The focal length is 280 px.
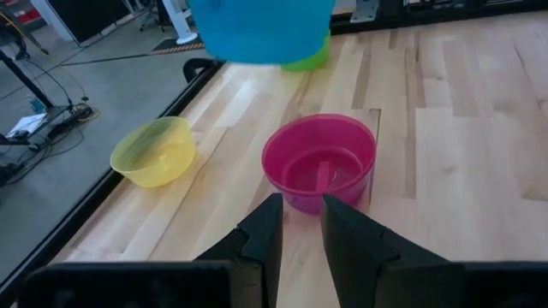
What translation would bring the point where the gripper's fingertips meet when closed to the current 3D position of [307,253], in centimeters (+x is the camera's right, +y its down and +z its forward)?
(2.1, 7.6, 16.2)

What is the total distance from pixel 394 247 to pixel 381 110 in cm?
36.8

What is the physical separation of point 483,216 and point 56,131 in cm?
375.0

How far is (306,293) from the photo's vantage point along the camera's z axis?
24.5 centimetres

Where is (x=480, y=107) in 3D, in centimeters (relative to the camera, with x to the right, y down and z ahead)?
(26.5, -6.4, 35.6)

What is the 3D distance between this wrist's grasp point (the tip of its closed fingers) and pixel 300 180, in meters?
0.231

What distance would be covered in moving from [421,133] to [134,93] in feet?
11.270

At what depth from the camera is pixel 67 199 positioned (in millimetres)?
2078

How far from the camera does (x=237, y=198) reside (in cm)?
34.7

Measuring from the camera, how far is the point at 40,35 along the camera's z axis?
422.6 centimetres

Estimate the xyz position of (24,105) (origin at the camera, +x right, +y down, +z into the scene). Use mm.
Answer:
(-3073, -625, 3344)

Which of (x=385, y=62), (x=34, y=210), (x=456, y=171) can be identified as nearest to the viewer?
(x=456, y=171)

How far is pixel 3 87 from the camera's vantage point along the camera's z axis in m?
3.794

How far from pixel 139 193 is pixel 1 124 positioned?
3.942m

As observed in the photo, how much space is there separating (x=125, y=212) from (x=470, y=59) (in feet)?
1.868

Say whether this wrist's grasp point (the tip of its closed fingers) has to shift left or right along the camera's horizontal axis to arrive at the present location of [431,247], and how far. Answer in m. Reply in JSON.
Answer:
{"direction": "right", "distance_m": 0.129}

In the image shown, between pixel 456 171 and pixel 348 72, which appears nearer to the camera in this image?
pixel 456 171

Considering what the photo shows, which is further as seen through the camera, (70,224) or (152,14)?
(152,14)

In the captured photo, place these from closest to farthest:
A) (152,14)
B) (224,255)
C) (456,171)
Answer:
(224,255) < (456,171) < (152,14)

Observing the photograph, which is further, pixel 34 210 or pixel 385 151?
pixel 34 210

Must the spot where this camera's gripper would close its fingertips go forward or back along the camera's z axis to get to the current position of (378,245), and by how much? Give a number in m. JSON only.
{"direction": "back", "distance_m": 0.045}

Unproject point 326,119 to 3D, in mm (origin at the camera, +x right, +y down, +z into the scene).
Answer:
(61, -45, 336)

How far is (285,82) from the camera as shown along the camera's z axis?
1.730ft

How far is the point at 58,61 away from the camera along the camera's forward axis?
166.99 inches

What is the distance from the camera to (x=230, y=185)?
367mm

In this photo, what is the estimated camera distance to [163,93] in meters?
2.987

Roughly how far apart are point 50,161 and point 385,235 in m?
3.300
